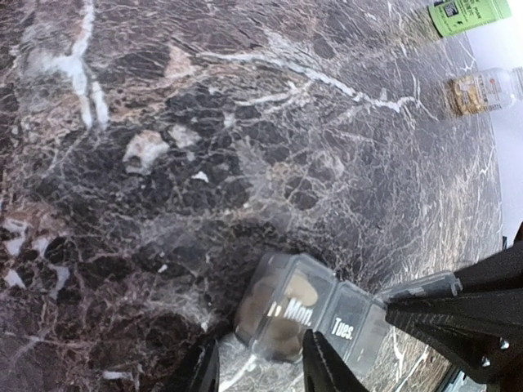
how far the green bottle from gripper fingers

38.8cm.

